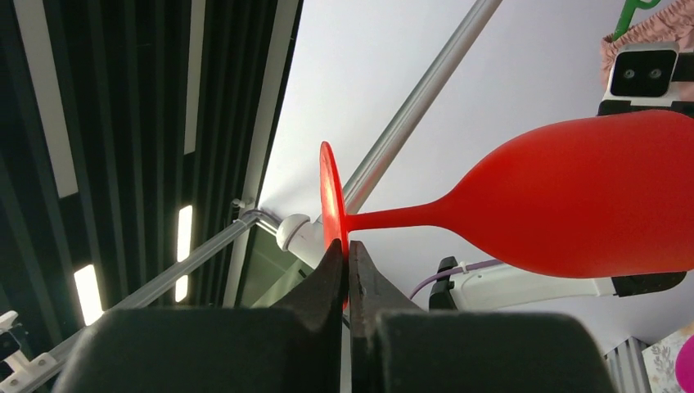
The depth of the spot at (258, 119) is 2.73 m.
The depth of the spot at (521, 344) is 0.03 m.
The depth of the spot at (42, 178) is 1.56 m.
The depth of the spot at (658, 308) is 0.68 m.
The depth of the spot at (92, 268) is 2.09 m.
The depth of the spot at (239, 296) is 3.98 m.
The camera depth at the spot at (557, 84) is 0.58 m.
The distance of the spot at (557, 84) from the spot at (658, 308) is about 0.48 m.
